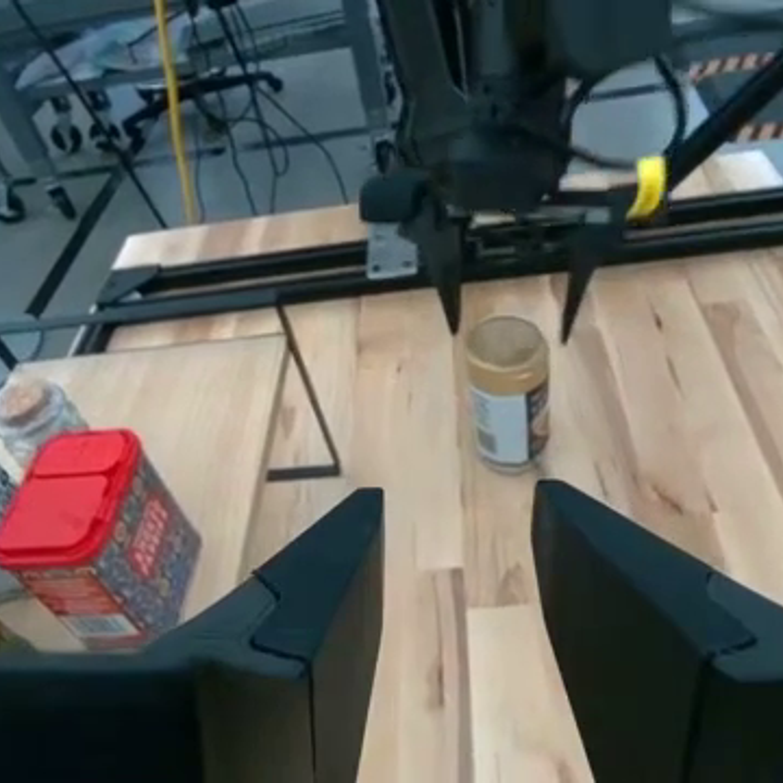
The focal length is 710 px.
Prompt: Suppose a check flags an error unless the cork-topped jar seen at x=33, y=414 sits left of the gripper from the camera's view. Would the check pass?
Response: yes

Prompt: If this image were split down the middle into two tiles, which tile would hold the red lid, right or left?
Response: left

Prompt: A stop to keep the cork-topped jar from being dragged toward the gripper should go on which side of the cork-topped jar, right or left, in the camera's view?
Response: right

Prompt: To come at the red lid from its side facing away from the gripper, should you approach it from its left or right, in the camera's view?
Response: left

